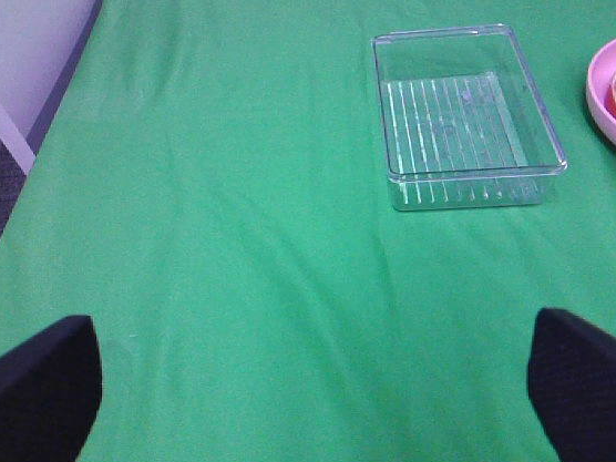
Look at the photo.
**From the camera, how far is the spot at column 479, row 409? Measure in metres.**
0.354 metres

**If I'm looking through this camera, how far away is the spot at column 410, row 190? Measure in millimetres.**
457 millimetres

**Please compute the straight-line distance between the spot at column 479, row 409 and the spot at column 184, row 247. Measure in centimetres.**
25.2 centimetres

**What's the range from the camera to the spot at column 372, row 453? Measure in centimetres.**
34.3 centimetres

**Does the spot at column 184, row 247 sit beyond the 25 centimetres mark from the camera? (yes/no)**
Yes

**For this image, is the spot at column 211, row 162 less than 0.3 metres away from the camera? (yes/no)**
No

